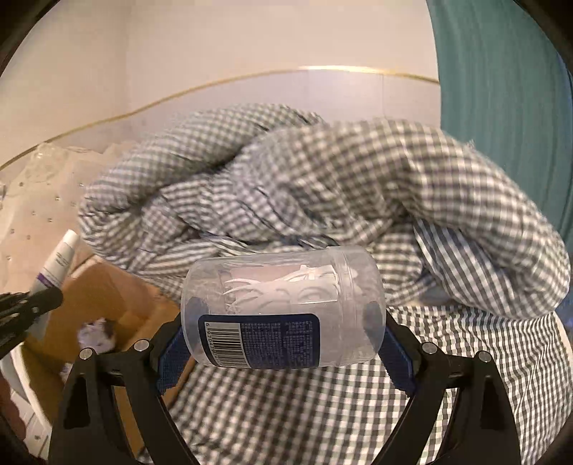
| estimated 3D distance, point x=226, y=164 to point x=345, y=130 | 0.319 m |
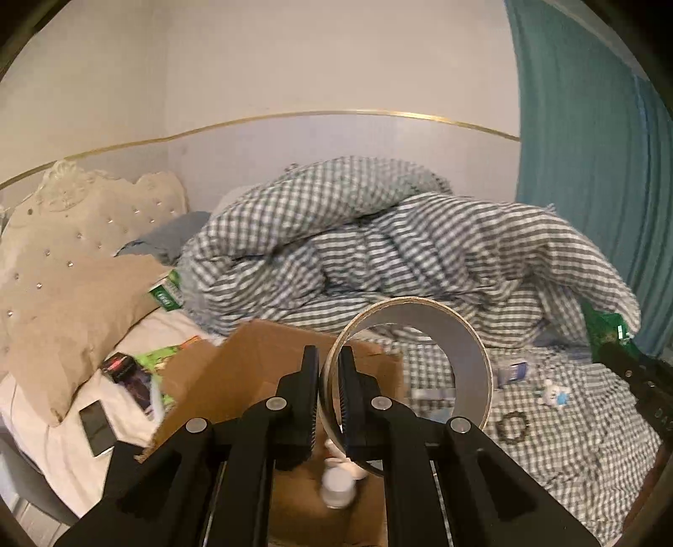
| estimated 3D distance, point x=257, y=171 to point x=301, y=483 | 1.404 m |
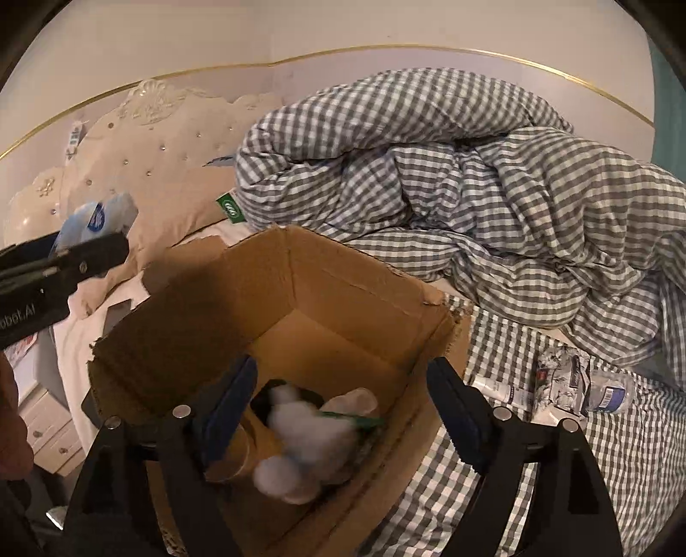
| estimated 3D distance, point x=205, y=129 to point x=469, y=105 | 1.156 m |
